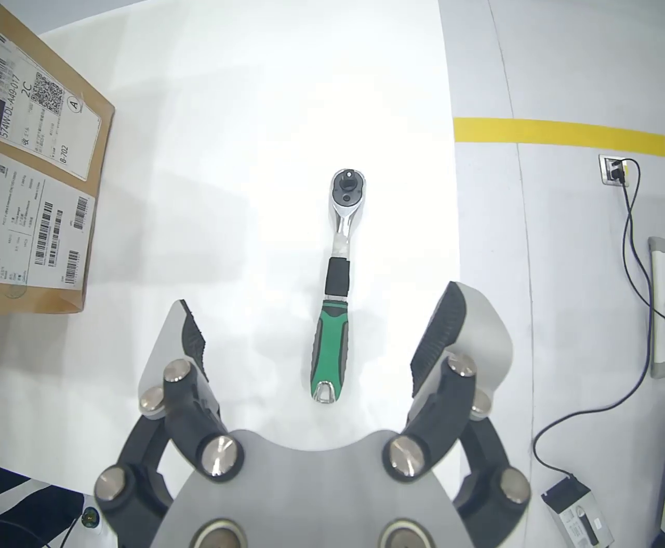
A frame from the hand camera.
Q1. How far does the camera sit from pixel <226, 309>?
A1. Depth: 24.7 cm.

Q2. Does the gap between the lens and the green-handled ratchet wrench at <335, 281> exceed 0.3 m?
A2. no

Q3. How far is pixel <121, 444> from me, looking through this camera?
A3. The depth is 25.0 cm.

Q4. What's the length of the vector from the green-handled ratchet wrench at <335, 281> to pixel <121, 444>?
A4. It comes to 26.5 cm.

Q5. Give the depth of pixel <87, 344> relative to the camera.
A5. Around 25.9 cm.

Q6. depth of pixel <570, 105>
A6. Looks like 81.4 cm.

